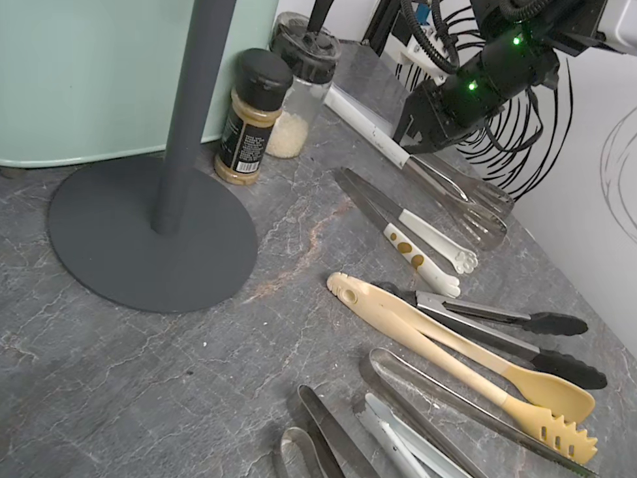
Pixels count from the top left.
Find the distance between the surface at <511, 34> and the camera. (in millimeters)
408 mm

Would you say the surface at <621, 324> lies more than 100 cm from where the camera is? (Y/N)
N

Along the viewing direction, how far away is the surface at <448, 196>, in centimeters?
55.5 cm

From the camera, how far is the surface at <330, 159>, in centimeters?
49.9 cm

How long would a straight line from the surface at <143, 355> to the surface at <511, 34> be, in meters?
0.404 m

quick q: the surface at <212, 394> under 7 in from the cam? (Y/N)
N

